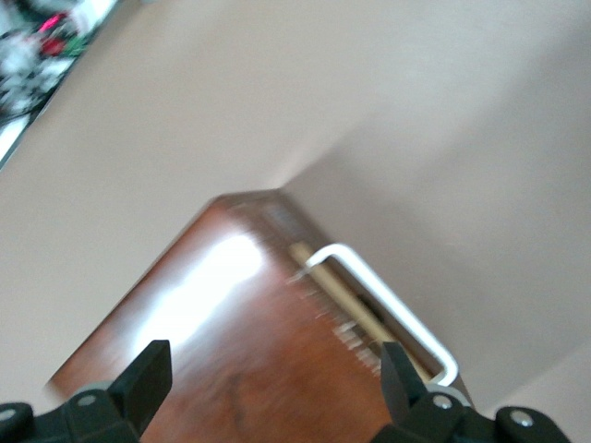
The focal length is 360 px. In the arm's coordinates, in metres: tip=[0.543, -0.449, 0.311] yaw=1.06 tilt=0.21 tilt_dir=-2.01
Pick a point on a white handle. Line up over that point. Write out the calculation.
White handle: pixel (347, 257)
Going straight down, the gripper lands at: (319, 283)
Gap right in the image ≈ 0.021 m
Gap up in the image ≈ 0.016 m
Image right, in the arm's axes = (cos(yaw), sin(yaw)) = (cos(1.06), sin(1.06)) = (0.489, 0.872)
Image up, in the arm's axes = (-sin(yaw), cos(yaw)) = (-0.872, 0.489)
Move = gap right × image right + gap up × image up = 0.021 × (0.489, 0.872) + 0.016 × (-0.872, 0.489) = (-0.004, 0.026) m
New position = tip + move = (0.543, -0.449) + (-0.004, 0.026) = (0.539, -0.423) m
Distance to move = √((-0.004)² + 0.026²) = 0.026 m
Already lined up (within 0.02 m)? 0.026 ≥ 0.02, so no
